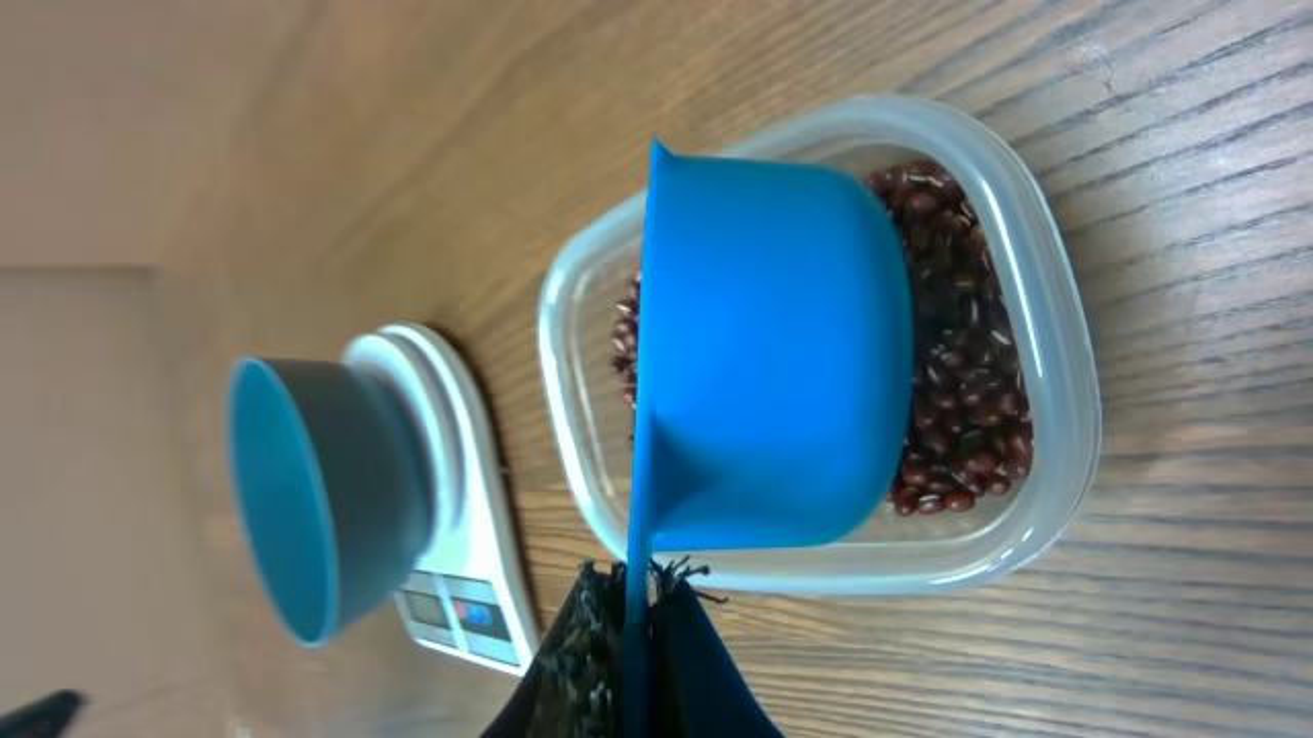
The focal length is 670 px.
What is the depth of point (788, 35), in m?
0.236
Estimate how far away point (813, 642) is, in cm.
26.1
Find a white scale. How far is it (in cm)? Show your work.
Position in the image: (462, 597)
Edges: (402, 325), (477, 663)
Size in the image = √((477 − 402)² + (663 − 325)²) = 346 px
True size ≈ 21.9 cm
Distance = focal length × true size ÷ size in the image = 670 × 21.9 ÷ 346 = 42.4 cm
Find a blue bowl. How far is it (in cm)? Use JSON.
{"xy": [335, 505], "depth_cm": 32.2}
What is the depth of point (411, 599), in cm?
46.8
